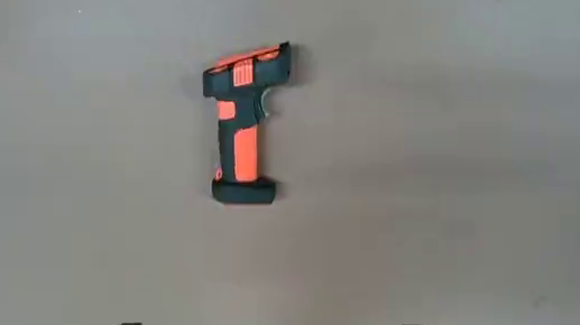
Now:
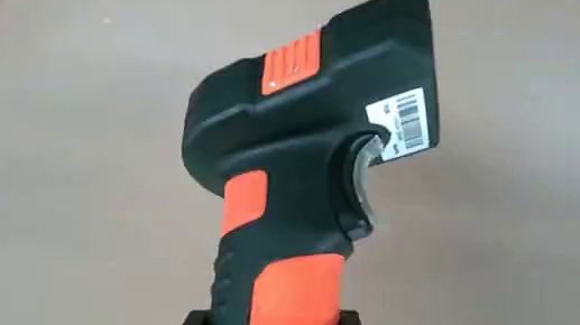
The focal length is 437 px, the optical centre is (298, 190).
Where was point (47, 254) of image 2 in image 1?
[78, 226]
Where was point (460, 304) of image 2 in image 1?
[433, 207]
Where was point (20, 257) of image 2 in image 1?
[54, 232]
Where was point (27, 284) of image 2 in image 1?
[65, 254]
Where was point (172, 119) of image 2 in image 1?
[165, 91]
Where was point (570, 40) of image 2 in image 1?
out of view
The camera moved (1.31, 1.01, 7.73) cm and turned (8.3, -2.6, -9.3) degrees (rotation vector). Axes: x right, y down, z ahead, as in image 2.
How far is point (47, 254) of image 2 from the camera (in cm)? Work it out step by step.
Match in image 1: (78, 226)
Lens distortion: small
Without the rotation = (78, 226) rotated by (-8.3, 2.6, 9.3) degrees = (91, 254)
Parallax in x = 91 - 47 = 44 px
Pixels from centre = 91 - 298 = -207 px
Depth = (focal length * move right - pixels from centre * move ahead) / parallax = (437 * 1.31 - (-207) * 7.73) / 44 = (572.47 - (-1600.11)) / 44 = 2172.58 / 44 = 49.4 cm
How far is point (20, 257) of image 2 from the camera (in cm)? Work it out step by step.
Match in image 1: (54, 232)
Lens distortion: small
Without the rotation = (54, 232) rotated by (-8.3, 2.6, 9.3) degrees = (67, 256)
Parallax in x = 67 - 20 = 47 px
Pixels from centre = 67 - 298 = -231 px
Depth = (focal length * move right - pixels from centre * move ahead) / parallax = (437 * 1.31 - (-231) * 7.73) / 47 = (572.47 - (-1785.63)) / 47 = 2358.1 / 47 = 50.2 cm
